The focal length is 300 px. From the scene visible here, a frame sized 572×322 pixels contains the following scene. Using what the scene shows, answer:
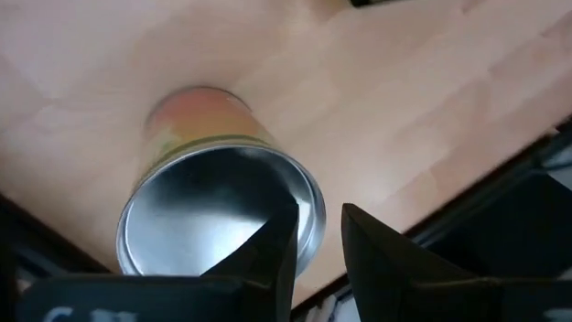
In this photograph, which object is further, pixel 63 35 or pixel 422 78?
pixel 422 78

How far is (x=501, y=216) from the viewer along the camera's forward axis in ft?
0.916

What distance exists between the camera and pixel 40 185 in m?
0.175

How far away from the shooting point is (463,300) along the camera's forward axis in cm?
4.1

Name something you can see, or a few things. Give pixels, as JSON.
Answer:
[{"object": "silver-topped can", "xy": [214, 206]}]

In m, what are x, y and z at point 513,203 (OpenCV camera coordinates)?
(0.218, 0.041, 0.277)

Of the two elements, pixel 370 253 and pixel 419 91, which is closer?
pixel 370 253

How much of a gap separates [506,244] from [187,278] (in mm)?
357

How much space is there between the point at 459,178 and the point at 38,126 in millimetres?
309

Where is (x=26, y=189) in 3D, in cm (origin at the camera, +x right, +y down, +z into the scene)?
(-15.2, 1.7, 17.4)

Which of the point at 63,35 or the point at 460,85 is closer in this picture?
the point at 63,35

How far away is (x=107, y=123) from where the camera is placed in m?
0.170

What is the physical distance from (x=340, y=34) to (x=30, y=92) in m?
0.174

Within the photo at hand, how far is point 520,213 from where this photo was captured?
0.929 feet

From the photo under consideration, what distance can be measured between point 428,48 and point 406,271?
186 mm

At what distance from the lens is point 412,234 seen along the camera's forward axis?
0.885 feet

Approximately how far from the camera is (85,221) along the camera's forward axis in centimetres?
19.1

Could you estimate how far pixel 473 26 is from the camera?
201 millimetres
